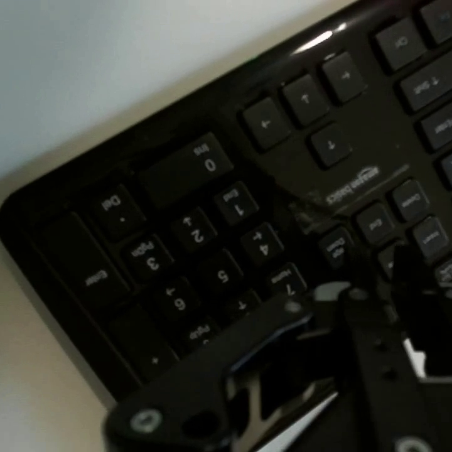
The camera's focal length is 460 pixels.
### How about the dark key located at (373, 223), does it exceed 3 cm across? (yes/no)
no

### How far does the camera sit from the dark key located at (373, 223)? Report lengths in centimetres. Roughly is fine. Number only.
19

